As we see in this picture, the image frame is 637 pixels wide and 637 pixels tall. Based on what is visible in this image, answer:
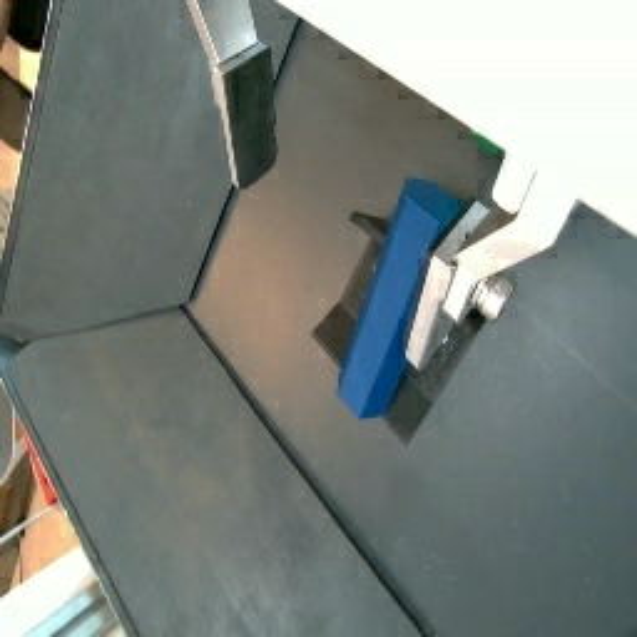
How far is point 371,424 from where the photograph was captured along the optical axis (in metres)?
0.40

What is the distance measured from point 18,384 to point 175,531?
0.826ft

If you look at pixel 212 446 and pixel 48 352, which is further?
pixel 48 352

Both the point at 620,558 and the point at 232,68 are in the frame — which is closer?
the point at 232,68

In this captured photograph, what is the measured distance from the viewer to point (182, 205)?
0.46 meters

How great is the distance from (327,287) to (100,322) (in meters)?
0.31

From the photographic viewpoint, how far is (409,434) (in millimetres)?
348

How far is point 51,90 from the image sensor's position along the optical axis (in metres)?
0.40

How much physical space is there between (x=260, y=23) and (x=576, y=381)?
0.39m

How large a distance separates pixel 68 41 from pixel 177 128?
11.6 cm

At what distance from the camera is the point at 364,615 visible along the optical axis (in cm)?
38.7

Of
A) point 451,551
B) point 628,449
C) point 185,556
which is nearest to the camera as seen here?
point 628,449

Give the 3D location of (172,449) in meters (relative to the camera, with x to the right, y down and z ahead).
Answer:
(-0.160, 0.113, 0.447)

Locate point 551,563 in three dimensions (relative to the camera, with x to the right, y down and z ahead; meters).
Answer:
(0.206, 0.158, 0.330)

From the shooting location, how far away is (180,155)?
1.426 ft

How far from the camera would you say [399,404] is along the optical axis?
0.36 m

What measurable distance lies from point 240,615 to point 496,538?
9.99 inches

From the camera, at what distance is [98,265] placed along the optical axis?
474mm

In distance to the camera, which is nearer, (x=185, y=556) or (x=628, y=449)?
(x=628, y=449)

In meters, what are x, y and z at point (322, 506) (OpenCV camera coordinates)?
(0.012, 0.155, 0.426)

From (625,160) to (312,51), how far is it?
39.1 cm

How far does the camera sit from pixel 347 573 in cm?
40.2

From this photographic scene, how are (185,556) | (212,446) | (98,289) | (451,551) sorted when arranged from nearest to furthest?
1. (451,551)
2. (185,556)
3. (212,446)
4. (98,289)
